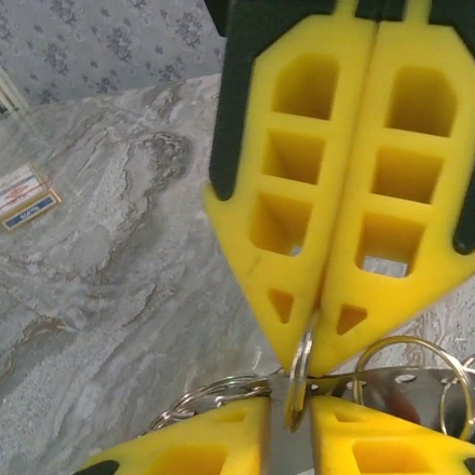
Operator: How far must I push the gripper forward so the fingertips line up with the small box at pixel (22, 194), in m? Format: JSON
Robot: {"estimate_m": 0.337}
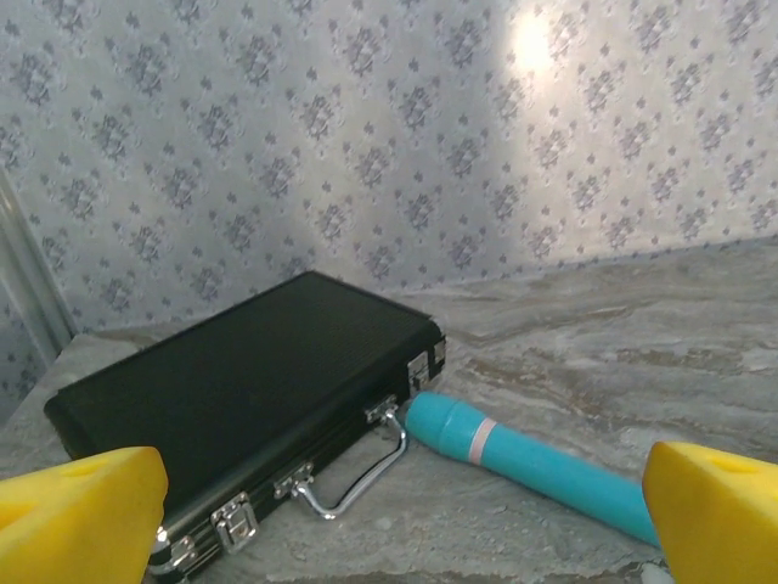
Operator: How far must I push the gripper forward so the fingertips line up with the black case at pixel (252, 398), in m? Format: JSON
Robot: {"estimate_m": 0.234}
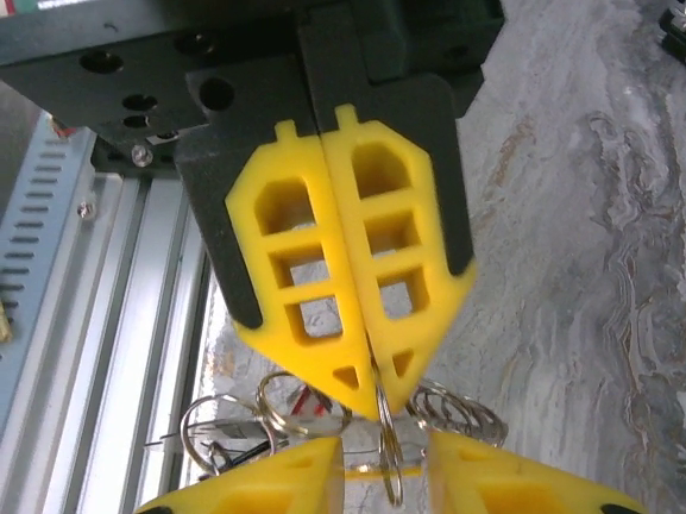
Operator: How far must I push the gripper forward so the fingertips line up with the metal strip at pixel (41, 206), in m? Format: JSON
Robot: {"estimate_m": 0.227}
